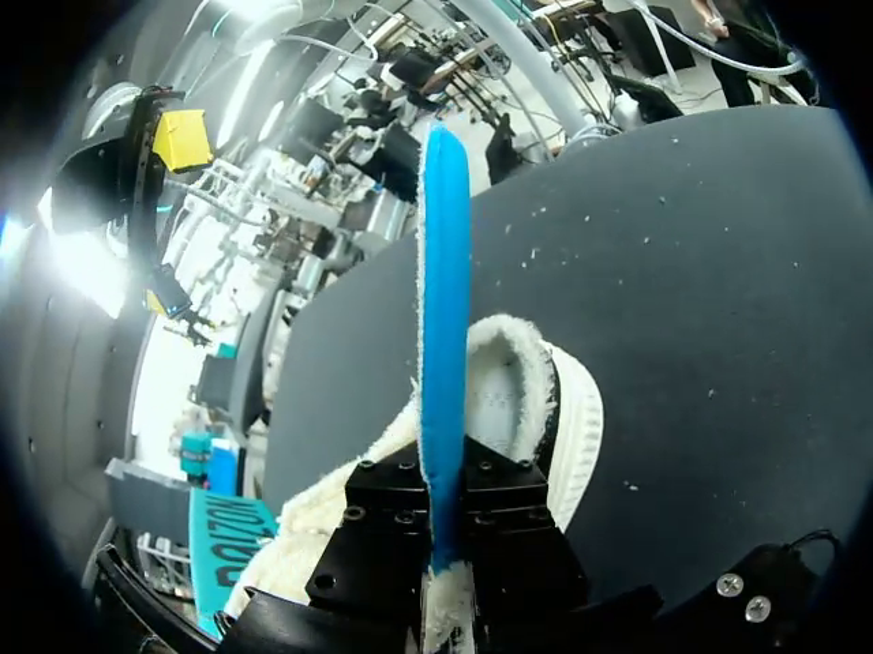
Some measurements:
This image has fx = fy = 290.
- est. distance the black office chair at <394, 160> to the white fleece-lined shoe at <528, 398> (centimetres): 218.3
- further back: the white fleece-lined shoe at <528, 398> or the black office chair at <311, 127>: black office chair
